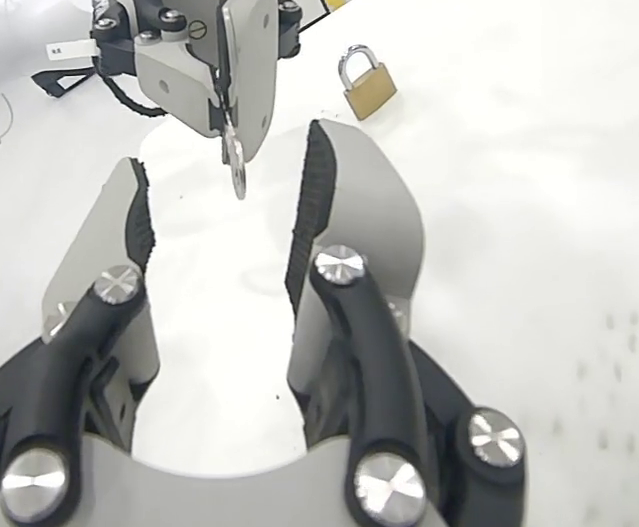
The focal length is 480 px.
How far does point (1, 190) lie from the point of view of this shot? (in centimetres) ~301.1cm
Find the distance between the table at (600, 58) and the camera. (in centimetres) ~36.9cm
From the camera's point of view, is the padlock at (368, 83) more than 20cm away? yes
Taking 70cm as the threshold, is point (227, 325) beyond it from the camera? no
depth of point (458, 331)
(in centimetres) ~29.7cm
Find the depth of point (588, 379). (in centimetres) ~25.7cm
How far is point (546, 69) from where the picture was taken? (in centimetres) ~38.7cm
